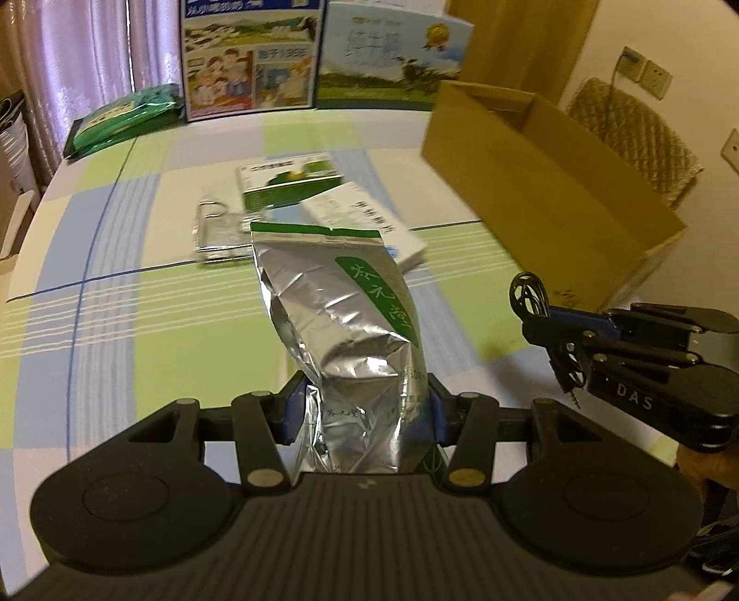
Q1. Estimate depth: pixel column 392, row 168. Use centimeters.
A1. Approx. 45.4 centimeters.

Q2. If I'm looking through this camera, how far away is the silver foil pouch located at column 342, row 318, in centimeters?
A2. Approx. 13.2 centimeters.

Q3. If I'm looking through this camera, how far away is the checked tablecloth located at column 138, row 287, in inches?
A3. Approx. 11.1 inches.

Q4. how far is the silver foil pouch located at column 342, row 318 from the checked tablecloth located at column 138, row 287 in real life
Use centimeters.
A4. Approx. 26.0 centimeters.

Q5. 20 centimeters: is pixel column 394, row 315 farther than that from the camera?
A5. No.

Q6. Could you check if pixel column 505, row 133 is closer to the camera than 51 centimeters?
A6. Yes.

